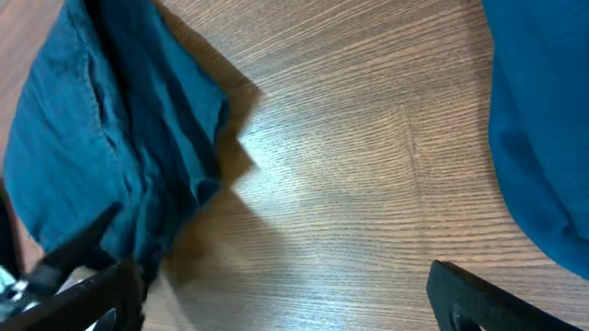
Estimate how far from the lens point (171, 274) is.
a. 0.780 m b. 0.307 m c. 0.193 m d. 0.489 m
b
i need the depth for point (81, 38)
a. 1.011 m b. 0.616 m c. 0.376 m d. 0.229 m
d
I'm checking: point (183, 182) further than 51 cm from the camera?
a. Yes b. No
b
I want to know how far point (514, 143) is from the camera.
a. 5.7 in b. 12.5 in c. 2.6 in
a
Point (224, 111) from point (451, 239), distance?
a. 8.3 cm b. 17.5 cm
b
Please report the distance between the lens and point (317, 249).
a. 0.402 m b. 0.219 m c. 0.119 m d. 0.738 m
b
